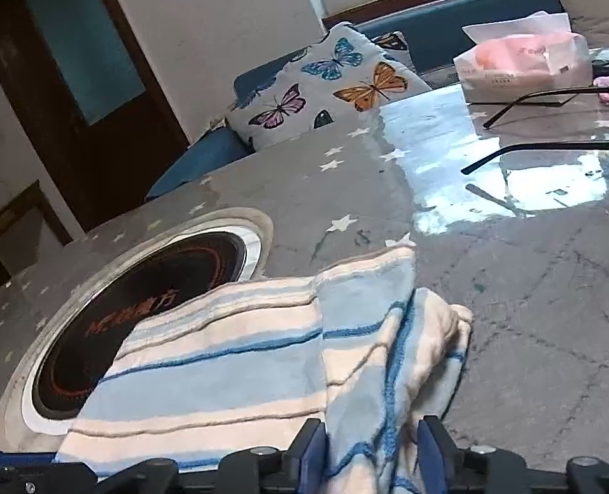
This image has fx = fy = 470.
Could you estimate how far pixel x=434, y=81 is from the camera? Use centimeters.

Its depth is about 174.1 centimeters.

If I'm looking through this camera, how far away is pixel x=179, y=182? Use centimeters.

Looks like 142.1 centimeters.

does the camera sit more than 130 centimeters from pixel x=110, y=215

yep

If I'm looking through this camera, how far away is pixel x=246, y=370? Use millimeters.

About 192 millimeters.

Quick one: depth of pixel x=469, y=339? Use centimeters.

Depth: 19.3 centimeters.

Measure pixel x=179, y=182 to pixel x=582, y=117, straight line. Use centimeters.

It comes to 124.1 centimeters.

